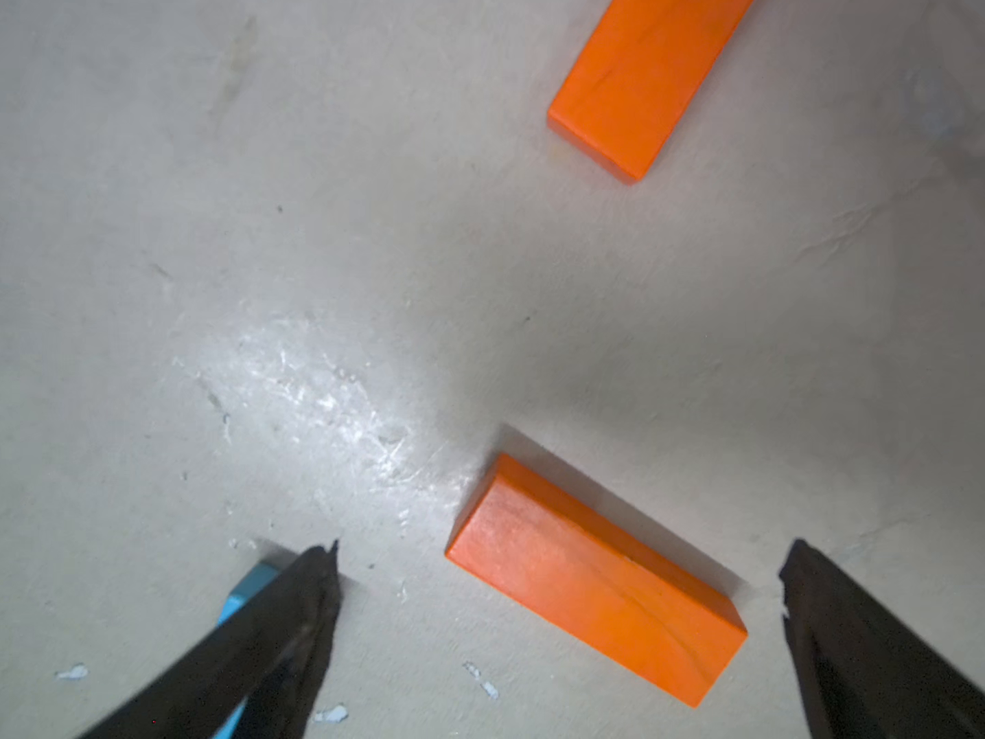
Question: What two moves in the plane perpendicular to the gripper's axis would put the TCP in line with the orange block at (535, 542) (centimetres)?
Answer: Left: 0.8cm and down: 2.3cm

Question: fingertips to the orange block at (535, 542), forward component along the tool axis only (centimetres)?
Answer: ~2.9cm

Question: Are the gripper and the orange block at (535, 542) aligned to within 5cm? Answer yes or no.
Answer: Yes

